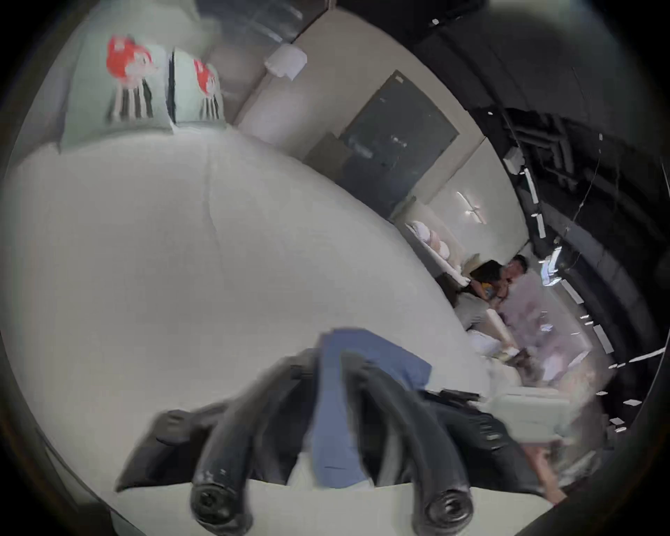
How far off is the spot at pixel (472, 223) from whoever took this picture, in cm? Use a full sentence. The spot at pixel (472, 223) sits 337.5 centimetres from the camera.
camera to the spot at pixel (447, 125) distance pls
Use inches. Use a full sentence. The spot at pixel (447, 125) lies at roughly 89.1 inches from the camera.
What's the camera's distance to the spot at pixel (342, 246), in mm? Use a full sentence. In this image, the depth of the spot at pixel (342, 246) is roughly 515 millimetres.
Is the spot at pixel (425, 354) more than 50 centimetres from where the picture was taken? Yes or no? no
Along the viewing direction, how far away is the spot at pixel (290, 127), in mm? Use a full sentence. From the lens, the spot at pixel (290, 127) is about 2170 millimetres away.
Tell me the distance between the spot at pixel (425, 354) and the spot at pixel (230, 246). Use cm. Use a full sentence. The spot at pixel (230, 246) lies at a distance from the spot at pixel (425, 354) of about 43.7 centimetres.
